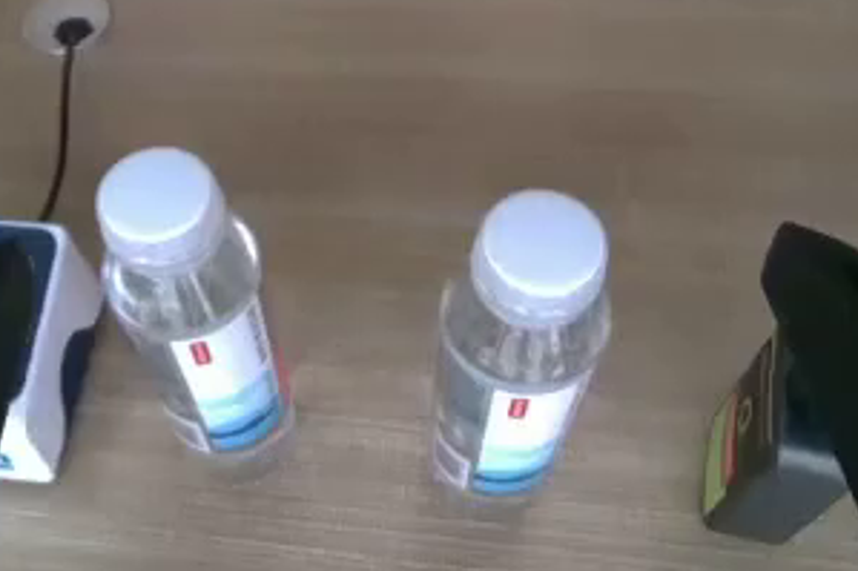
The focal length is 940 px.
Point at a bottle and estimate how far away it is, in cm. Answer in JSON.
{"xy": [526, 314], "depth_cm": 27.5}
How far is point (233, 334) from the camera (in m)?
0.325
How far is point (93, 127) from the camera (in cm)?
58.2
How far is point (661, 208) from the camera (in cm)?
53.4
